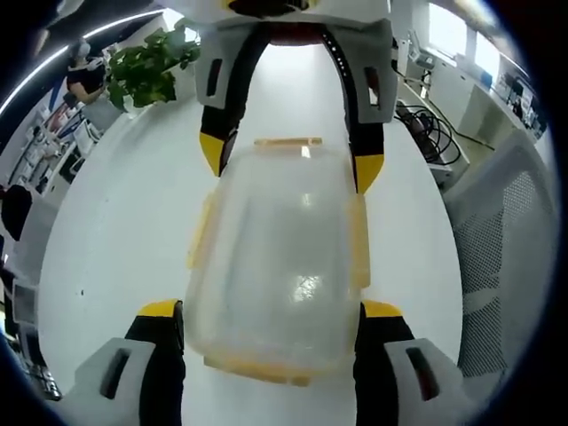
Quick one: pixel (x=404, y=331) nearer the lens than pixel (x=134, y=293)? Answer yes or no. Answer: Yes.
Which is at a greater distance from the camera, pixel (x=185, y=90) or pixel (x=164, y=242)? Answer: Pixel (x=185, y=90).
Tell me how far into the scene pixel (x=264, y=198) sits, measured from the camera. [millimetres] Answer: Approximately 187 mm.
